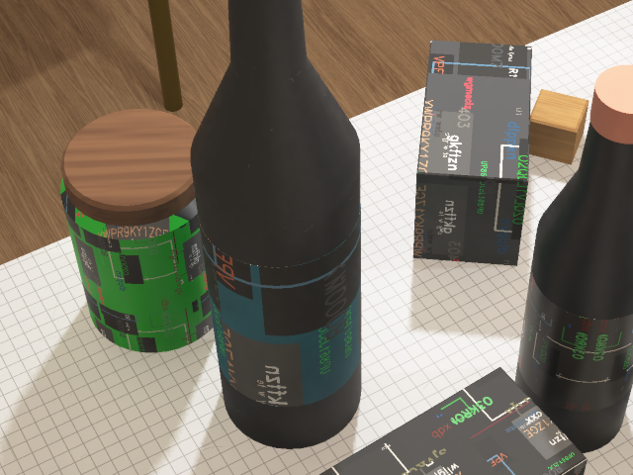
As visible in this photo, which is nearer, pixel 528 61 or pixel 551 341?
pixel 551 341

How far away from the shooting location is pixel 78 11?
6.985ft

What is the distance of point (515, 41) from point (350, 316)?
1.468m

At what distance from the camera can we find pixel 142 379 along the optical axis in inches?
29.26

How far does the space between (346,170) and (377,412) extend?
19.1cm

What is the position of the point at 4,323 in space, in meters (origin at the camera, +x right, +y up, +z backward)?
(-0.180, -0.049, -0.772)

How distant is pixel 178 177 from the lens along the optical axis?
2.219 feet

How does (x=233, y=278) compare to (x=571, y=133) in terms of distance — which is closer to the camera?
(x=233, y=278)

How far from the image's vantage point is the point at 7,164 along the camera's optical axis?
190.6 cm

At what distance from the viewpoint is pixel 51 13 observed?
2128 millimetres

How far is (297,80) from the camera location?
55.1 centimetres

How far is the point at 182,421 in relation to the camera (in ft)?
2.377

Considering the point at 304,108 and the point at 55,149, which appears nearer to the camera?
the point at 304,108

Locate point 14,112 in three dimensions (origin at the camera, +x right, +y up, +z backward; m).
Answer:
(-0.447, 0.185, -1.978)

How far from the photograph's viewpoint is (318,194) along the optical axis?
1.880 ft

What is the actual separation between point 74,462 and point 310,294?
18.1cm

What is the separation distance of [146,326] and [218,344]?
6.5 cm

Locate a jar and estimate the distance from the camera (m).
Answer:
(137,229), 0.676 m
